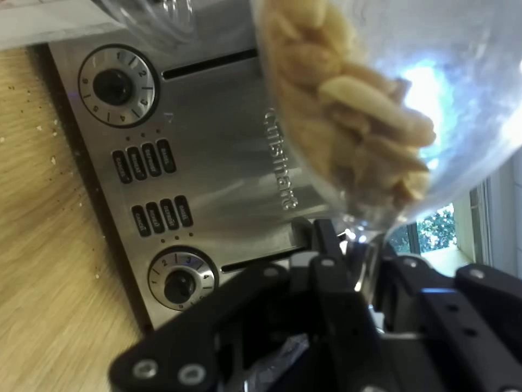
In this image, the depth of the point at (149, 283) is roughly 11.6 inches.
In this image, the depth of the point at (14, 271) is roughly 7.9 inches.
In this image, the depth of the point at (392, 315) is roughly 5.1 inches.
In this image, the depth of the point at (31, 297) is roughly 8.2 inches.
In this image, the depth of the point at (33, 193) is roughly 9.1 inches.
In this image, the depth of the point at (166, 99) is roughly 10.5 inches.
